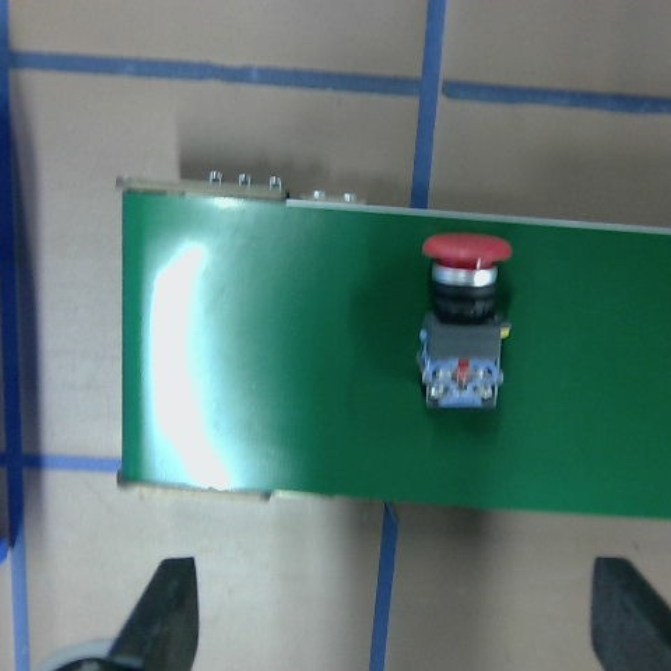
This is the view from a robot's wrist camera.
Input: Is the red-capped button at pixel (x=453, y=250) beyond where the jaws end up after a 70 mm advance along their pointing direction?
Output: Yes
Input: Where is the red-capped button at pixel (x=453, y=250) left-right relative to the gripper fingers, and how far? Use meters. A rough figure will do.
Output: 0.03 to the right
